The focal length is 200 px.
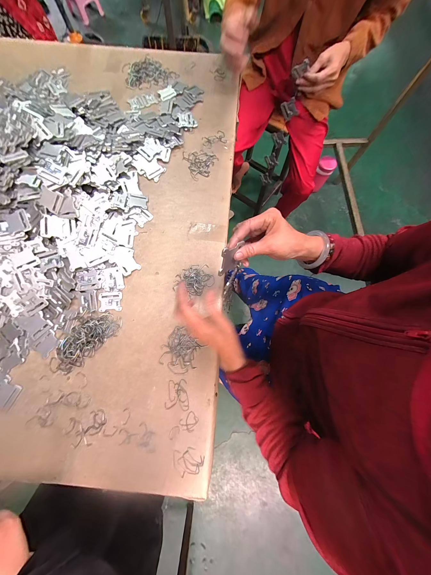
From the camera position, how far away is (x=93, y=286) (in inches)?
18.13

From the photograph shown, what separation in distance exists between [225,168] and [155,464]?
704 mm

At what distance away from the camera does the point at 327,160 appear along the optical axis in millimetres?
1266

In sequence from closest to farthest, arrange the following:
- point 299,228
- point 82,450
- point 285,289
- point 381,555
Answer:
point 381,555
point 82,450
point 285,289
point 299,228

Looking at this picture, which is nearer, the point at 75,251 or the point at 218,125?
the point at 75,251

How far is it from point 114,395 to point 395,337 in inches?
19.08

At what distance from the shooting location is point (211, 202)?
1.747 feet

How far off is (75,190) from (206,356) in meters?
0.496

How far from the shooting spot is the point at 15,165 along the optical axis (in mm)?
424

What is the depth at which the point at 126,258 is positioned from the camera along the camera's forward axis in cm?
48.4

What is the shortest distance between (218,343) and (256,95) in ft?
2.932

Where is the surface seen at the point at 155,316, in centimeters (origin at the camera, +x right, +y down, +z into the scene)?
(-13.8, 6.7, 46.0)

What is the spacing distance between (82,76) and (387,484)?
1.117 metres

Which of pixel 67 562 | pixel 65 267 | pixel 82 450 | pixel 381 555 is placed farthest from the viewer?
pixel 65 267

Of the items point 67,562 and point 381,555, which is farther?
point 67,562

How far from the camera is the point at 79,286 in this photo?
463 mm

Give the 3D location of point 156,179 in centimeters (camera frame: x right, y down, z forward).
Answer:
(-16.1, -29.6, 55.1)

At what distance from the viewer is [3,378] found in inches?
16.62

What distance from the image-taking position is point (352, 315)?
0.874 ft

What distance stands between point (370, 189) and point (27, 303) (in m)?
2.022

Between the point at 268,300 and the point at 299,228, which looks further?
the point at 299,228

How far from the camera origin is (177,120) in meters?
0.583

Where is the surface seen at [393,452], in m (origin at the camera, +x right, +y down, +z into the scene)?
(0.139, 0.129, 0.158)
